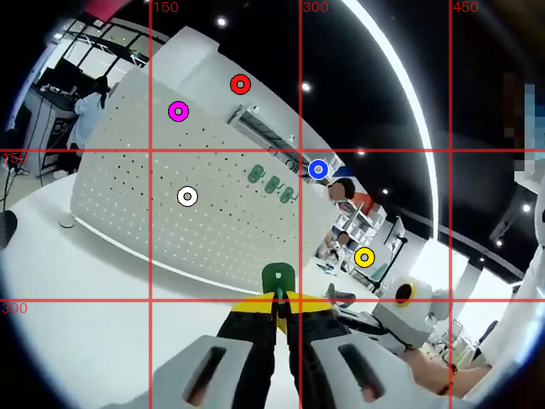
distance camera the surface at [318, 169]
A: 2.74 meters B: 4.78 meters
A
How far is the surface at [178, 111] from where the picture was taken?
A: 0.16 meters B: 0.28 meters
B
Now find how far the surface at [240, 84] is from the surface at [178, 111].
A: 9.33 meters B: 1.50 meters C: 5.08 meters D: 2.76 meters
D
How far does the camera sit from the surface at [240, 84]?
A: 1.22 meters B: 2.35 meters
B
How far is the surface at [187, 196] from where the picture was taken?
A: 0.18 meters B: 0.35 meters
B
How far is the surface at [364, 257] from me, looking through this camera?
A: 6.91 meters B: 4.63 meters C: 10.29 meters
B
